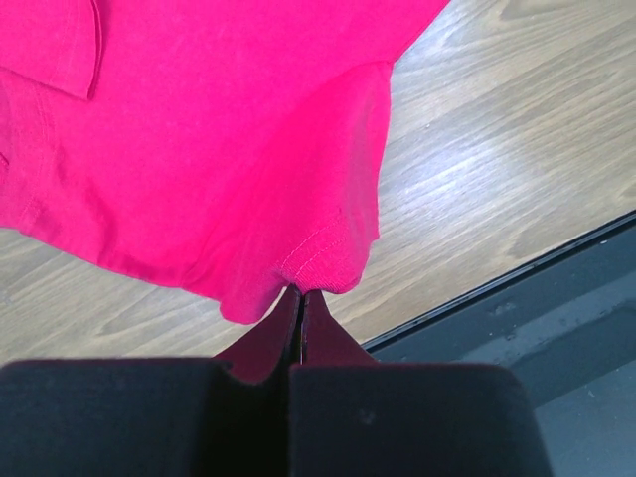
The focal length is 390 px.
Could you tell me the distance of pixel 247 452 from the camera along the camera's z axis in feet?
0.17

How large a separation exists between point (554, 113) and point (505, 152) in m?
0.05

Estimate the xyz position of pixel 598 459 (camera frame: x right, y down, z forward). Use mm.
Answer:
(272, 211, 376)

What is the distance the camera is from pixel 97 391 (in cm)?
3.3

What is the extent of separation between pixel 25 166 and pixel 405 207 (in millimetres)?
269

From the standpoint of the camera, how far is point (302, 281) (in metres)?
0.14

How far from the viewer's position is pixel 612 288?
33.8cm

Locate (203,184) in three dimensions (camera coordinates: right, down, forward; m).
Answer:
(-0.084, -0.042, 0.279)

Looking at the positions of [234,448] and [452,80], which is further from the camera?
[452,80]

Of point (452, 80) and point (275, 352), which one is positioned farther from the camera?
point (452, 80)

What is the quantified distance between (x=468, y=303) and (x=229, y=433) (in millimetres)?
315

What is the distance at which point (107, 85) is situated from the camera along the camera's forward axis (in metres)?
0.26

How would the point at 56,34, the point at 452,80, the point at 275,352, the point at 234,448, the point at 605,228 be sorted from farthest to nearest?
the point at 605,228, the point at 452,80, the point at 56,34, the point at 275,352, the point at 234,448

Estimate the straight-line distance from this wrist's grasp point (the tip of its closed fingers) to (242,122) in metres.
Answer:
0.17

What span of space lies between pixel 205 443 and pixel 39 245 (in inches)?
12.22

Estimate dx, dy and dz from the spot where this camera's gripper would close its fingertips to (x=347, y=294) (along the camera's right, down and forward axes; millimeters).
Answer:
(28, 22, 164)

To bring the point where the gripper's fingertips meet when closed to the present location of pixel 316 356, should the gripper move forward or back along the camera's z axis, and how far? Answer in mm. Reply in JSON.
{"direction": "back", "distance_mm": 68}

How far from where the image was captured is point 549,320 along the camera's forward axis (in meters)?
0.34

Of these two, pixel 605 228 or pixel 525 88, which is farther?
pixel 605 228

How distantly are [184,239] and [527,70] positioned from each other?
285 mm

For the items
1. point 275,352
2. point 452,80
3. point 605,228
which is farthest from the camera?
point 605,228

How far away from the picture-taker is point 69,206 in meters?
0.26

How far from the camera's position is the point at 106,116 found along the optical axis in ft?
0.85

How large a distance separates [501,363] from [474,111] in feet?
0.71

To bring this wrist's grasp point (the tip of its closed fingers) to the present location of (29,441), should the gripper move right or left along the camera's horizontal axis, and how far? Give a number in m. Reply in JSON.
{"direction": "left", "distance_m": 0.016}

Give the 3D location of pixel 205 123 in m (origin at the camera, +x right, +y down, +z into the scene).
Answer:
(-0.080, -0.083, 0.270)

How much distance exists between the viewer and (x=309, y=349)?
0.09 metres
